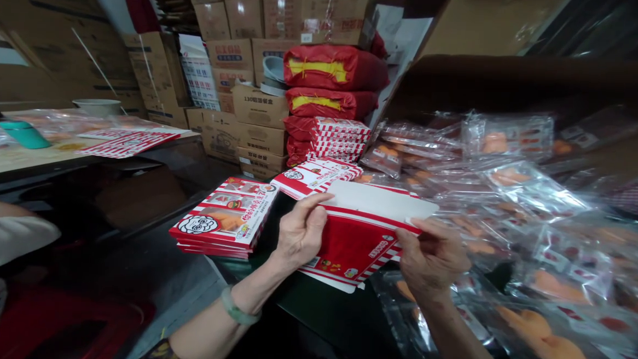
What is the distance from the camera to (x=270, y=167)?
5.086ft

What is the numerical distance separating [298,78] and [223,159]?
1305mm

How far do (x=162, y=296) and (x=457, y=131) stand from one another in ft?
5.183

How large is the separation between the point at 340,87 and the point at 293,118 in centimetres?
37.9

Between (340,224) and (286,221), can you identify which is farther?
(340,224)

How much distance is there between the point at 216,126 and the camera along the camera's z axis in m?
1.613

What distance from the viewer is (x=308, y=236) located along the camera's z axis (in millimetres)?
189

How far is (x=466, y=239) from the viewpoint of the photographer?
1.422 ft

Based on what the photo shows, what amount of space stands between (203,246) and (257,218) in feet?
0.365

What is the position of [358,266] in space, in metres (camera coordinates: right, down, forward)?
(0.060, 0.180, 0.268)

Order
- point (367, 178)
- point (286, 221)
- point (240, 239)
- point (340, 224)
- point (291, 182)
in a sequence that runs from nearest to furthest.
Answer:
point (286, 221) < point (340, 224) < point (240, 239) < point (291, 182) < point (367, 178)

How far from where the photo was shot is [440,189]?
1.673ft

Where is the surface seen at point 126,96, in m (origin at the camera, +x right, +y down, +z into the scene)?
(-2.107, -1.207, 1.707)

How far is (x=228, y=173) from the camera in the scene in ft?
6.235

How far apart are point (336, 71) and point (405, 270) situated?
1.144m

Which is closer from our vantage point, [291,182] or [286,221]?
[286,221]

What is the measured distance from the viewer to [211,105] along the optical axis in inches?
68.79

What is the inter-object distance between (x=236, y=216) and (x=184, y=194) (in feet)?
4.052

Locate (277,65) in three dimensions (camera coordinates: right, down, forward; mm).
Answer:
(-279, -999, 1131)

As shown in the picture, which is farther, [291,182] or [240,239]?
[291,182]

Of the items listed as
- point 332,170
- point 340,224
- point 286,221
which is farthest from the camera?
point 332,170

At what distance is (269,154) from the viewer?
1485 mm

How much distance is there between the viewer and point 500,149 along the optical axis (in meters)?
0.546
